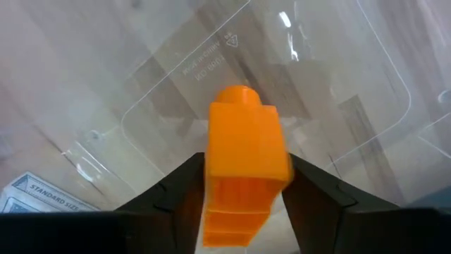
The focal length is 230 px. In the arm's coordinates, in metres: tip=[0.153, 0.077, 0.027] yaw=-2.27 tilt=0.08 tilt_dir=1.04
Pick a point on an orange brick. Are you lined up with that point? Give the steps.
Orange brick: at (246, 166)
Spot straight below the gripper: (247, 164)
Error right in the picture: about -0.001 m
Error up in the picture: about 0.012 m
Picture right, in the arm's axes = (cos(yaw), sin(yaw)) = (cos(-2.27), sin(-2.27)) = (-0.644, -0.765)
Picture up, in the arm's axes = (-sin(yaw), cos(yaw)) = (0.765, -0.644)
Move = error right * picture right + error up * picture up = -0.001 * (-0.644, -0.765) + 0.012 * (0.765, -0.644) = (0.010, -0.007) m
New position = tip + move = (0.153, 0.077) + (0.010, -0.007) = (0.163, 0.070) m
Length of the move = sqrt(0.010^2 + (-0.007)^2) = 0.012 m
Lined up (within 0.02 m)? 0.012 < 0.02, so yes
